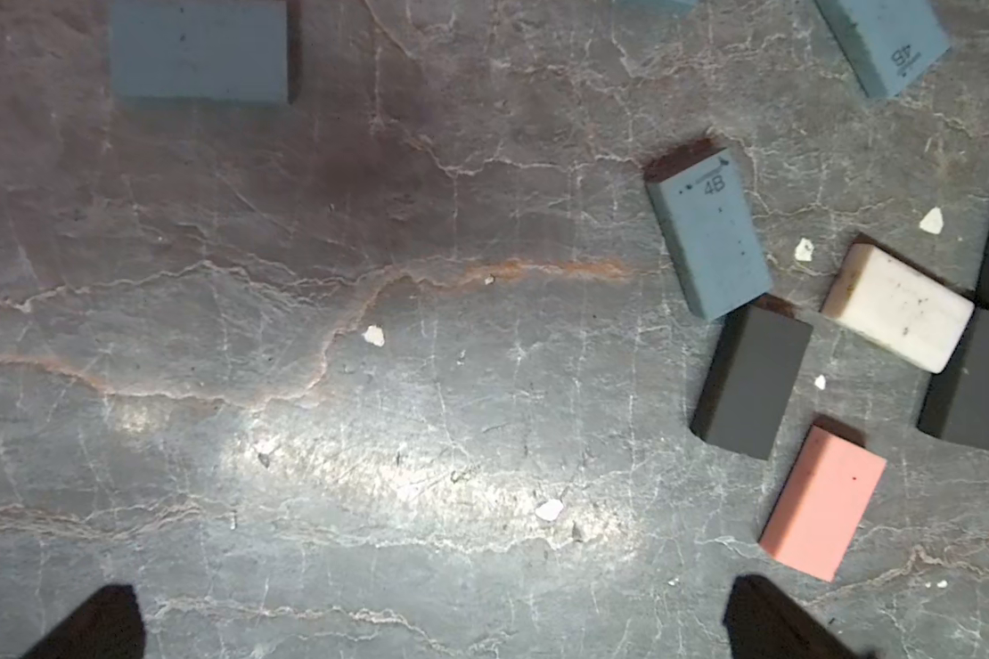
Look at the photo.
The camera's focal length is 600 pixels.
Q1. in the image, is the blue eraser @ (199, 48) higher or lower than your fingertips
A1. The blue eraser @ (199, 48) is higher in the image.

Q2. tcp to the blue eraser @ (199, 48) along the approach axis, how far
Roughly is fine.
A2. 0.10 m along the approach axis.

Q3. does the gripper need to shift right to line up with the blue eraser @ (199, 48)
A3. no

